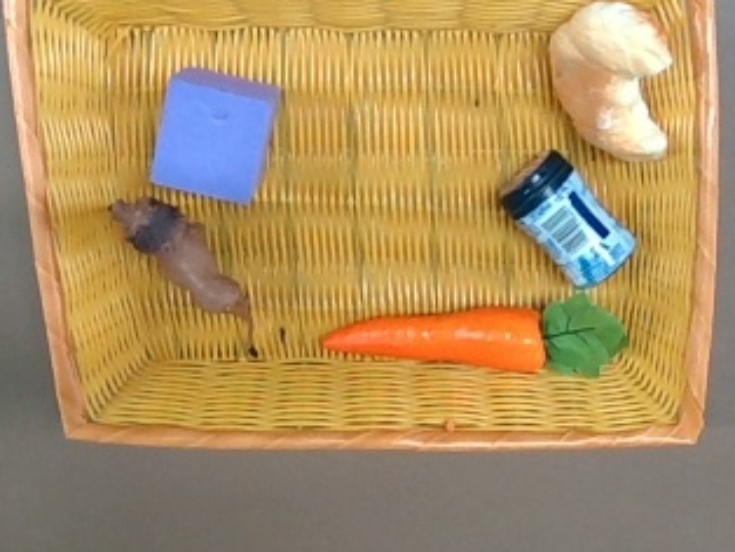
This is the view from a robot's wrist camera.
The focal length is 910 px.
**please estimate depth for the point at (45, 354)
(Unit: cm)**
The depth is 61.9 cm.

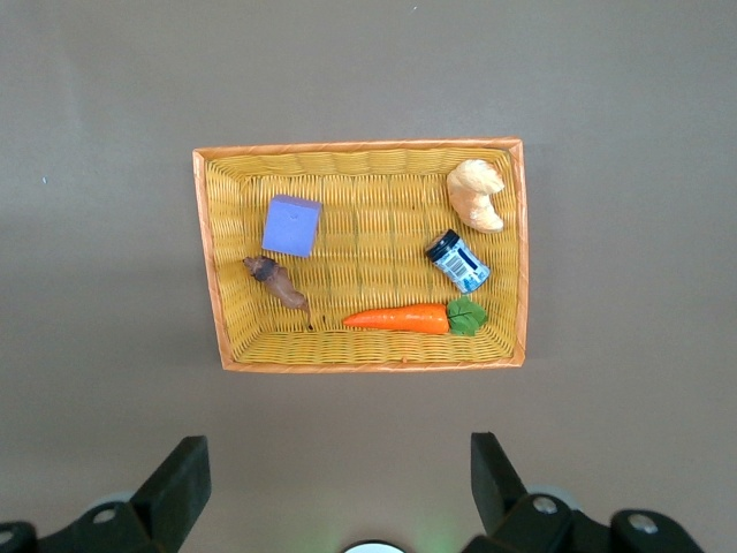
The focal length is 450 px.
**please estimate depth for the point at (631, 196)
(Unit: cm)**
The depth is 58.4 cm.

